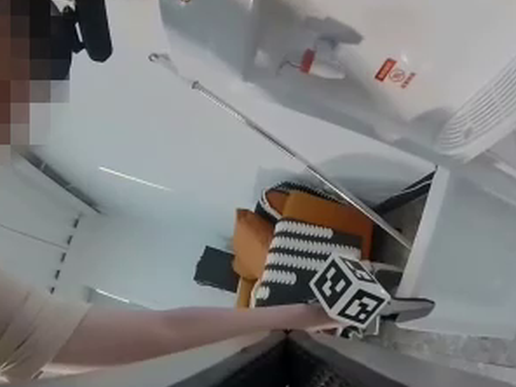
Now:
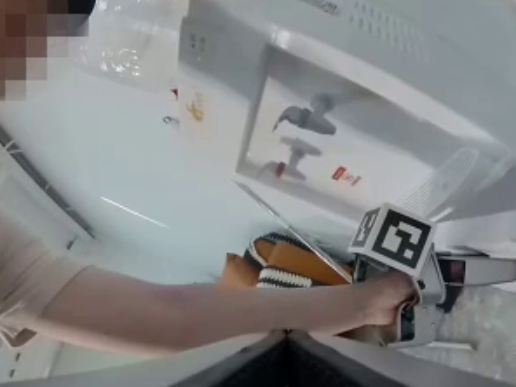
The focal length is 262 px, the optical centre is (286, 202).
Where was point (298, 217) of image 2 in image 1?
[317, 156]
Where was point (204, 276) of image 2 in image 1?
[214, 238]
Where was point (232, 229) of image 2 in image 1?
[241, 179]
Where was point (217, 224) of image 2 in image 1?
[223, 179]
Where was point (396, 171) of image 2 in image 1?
[464, 61]
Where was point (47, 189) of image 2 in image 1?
[44, 168]
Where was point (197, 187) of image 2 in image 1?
[198, 138]
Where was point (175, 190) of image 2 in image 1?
[174, 146]
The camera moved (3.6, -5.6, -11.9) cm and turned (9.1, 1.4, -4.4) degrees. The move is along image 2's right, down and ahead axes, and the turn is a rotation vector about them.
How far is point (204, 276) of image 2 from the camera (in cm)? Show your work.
In image 1: (214, 238)
Lens distortion: small
Corrected for the turn = (214, 238) rotated by (-9.1, -1.4, 4.4) degrees = (200, 276)
Parallax in x = 200 − 204 = -4 px, too small to triangulate
Estimated depth ≈ 308.3 cm
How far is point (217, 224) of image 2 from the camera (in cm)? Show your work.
In image 1: (223, 179)
Lens distortion: small
Corrected for the turn = (223, 179) rotated by (-9.1, -1.4, 4.4) degrees = (217, 216)
Parallax in y = 216 − 224 = -8 px, too small to triangulate
Estimated depth ≈ 151.0 cm
